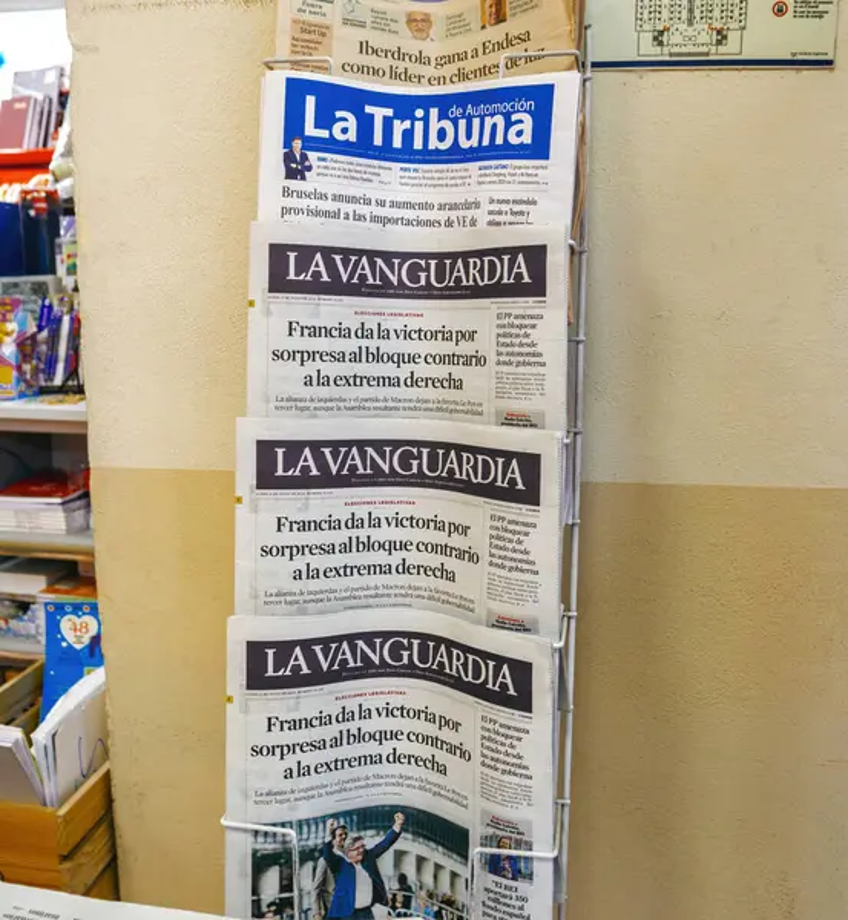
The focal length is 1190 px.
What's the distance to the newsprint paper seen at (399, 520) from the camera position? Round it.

111 cm

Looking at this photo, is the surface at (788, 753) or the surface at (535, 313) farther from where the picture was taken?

The surface at (788, 753)

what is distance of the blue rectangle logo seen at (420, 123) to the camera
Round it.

108 cm

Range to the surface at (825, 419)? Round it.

117 cm

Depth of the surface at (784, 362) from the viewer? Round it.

117 cm

